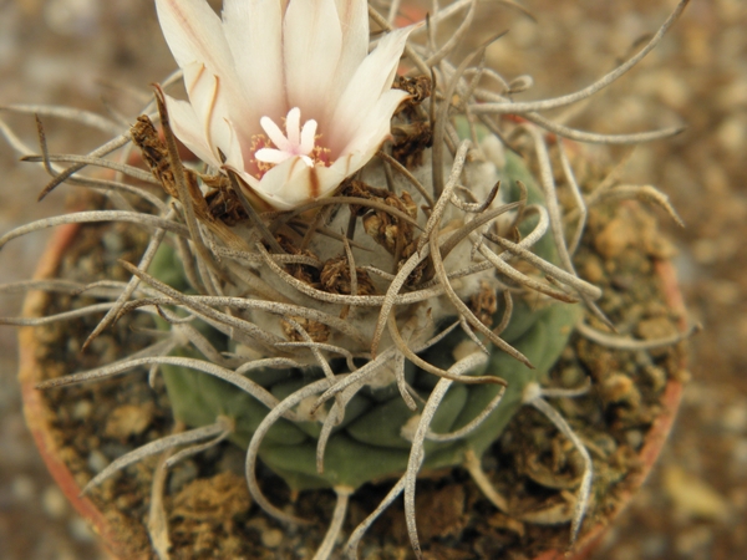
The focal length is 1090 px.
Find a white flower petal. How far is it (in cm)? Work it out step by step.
Position in the image: (367, 86)
Edge pixels: (330, 147), (410, 26)
Apparent span = √((410 - 330)² + (147 - 26)²) = 145 px
True span ≈ 1.3 cm
Depth = focal length · true span / apparent span = 1090 · 1.3 / 145 = 9.8 cm
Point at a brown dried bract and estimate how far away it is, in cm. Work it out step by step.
Position in the image: (166, 166)
Edge pixels: (135, 123), (209, 222)
Apparent span = √((209 - 135)² + (222 - 123)²) = 124 px
True span ≈ 1.1 cm
Depth = focal length · true span / apparent span = 1090 · 1.1 / 124 = 9.7 cm
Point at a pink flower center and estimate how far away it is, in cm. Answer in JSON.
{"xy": [289, 140], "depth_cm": 10.1}
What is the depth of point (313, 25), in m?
0.101
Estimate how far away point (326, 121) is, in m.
0.105
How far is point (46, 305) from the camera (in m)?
0.149
